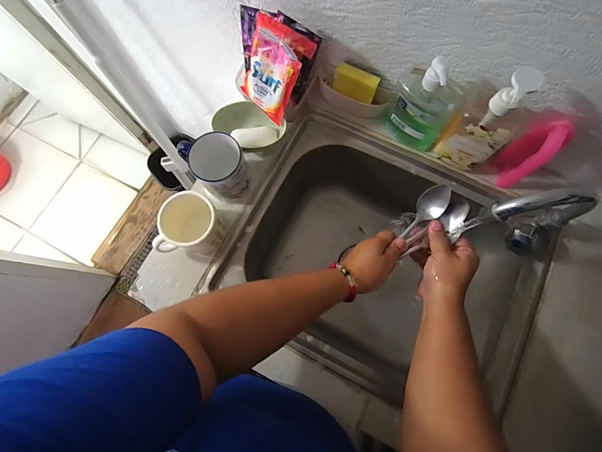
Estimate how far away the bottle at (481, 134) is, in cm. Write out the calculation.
Edge pixels: (441, 161), (543, 74)
Actual size ≈ 19.5 cm
Apparent size = √((543 - 441)² + (161 - 74)²) = 134 px
Focal length ≈ 310 px
Depth = focal length · actual size / apparent size = 310 · 19.5 / 134 = 45.1 cm
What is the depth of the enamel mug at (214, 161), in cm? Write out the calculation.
Edge pixels: (217, 131), (217, 196)
Actual size ≈ 10.6 cm
Apparent size = 196 - 131 = 65 px
Depth = focal length · actual size / apparent size = 310 · 10.6 / 65 = 50.6 cm
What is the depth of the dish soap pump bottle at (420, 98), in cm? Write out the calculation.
Edge pixels: (445, 59), (393, 137)
Actual size ≈ 14.5 cm
Apparent size = √((445 - 393)² + (137 - 59)²) = 94 px
Depth = focal length · actual size / apparent size = 310 · 14.5 / 94 = 47.8 cm
